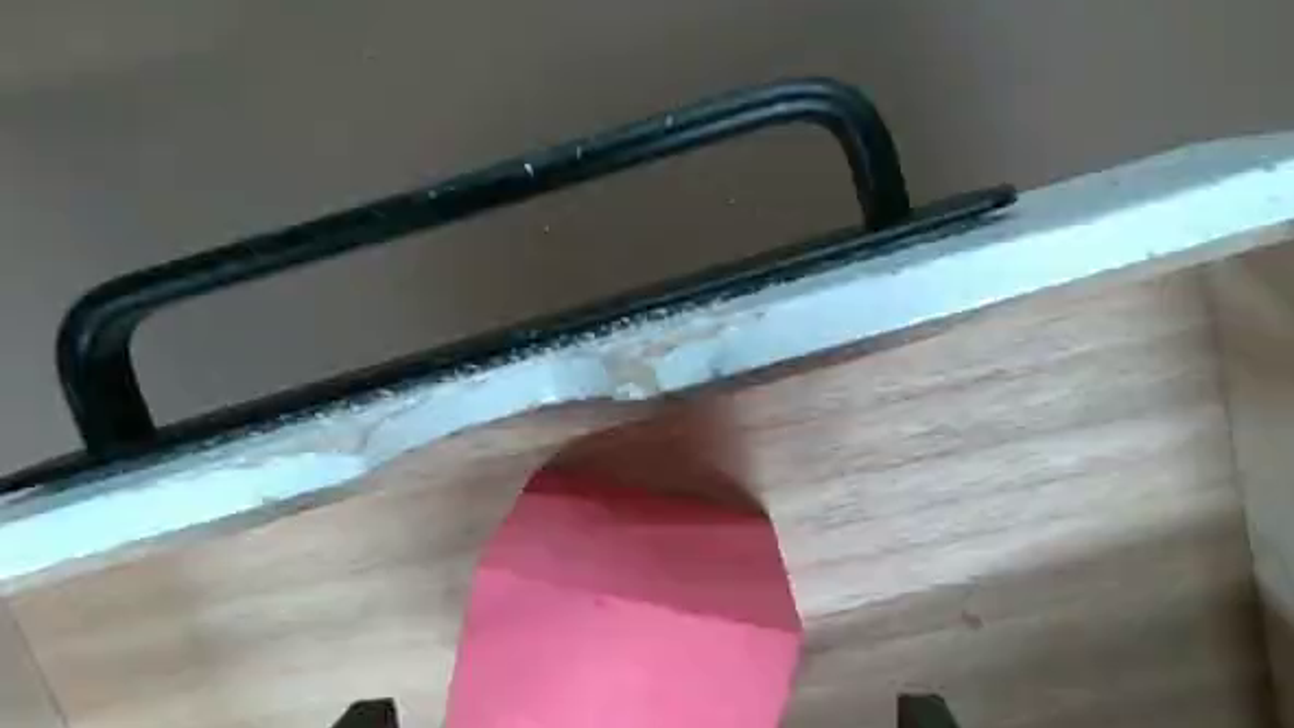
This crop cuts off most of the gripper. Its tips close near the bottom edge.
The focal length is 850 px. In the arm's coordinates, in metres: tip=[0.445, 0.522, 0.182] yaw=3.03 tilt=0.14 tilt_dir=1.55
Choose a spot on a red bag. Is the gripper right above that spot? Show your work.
Red bag: at (617, 715)
Going straight down, the gripper lands at: (656, 700)
Gap right in the image ≈ -0.006 m
Gap up in the image ≈ 0.002 m
Image right, in the arm's axes = (cos(yaw), sin(yaw)) = (cos(3.03), sin(3.03)) = (-0.994, 0.111)
Image up, in the arm's axes = (-sin(yaw), cos(yaw)) = (-0.111, -0.994)
Move = gap right · image right + gap up · image up = -0.006 · (-0.994, 0.111) + 0.002 · (-0.111, -0.994) = (0.006, -0.003) m
Goal = tip + move = (0.445, 0.522) + (0.006, -0.003) = (0.451, 0.519) m
Distance to move = √(0.006² + (-0.003)²) = 0.007 m
Lined up (within 0.02 m)? 0.007 < 0.02, so yes
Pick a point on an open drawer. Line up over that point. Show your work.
Open drawer: at (1028, 444)
Going straight down, the gripper lands at: (656, 700)
Gap right in the image ≈ 0.090 m
Gap up in the image ≈ 0.029 m
Image right, in the arm's axes = (cos(yaw), sin(yaw)) = (cos(3.03), sin(3.03)) = (-0.994, 0.111)
Image up, in the arm's axes = (-sin(yaw), cos(yaw)) = (-0.111, -0.994)
Move = gap right · image right + gap up · image up = 0.090 · (-0.994, 0.111) + 0.029 · (-0.111, -0.994) = (-0.093, -0.019) m
Goal = tip + move = (0.445, 0.522) + (-0.093, -0.019) = (0.352, 0.503) m
Distance to move = √((-0.093)² + (-0.019)²) = 0.095 m
Lined up before moving (within 0.02 m)? 0.095 ≥ 0.02, so no
